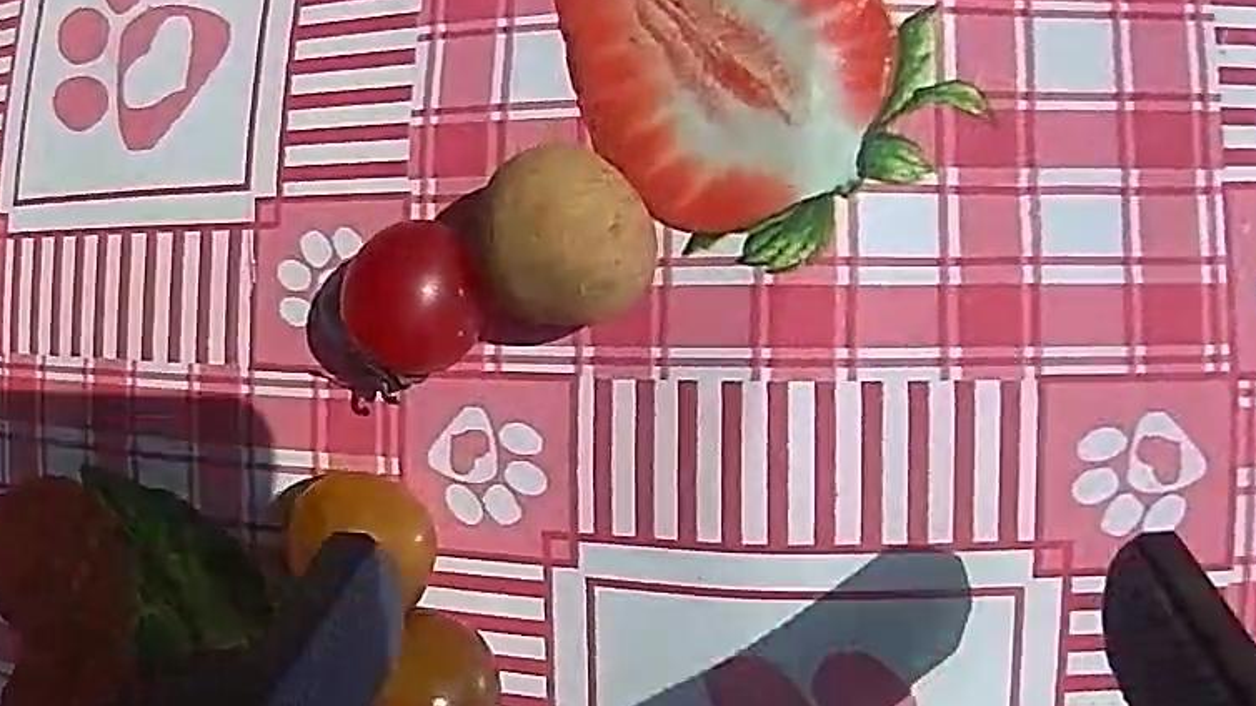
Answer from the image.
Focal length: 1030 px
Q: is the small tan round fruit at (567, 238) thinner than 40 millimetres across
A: Yes.
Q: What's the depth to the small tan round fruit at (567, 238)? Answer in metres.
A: 0.134
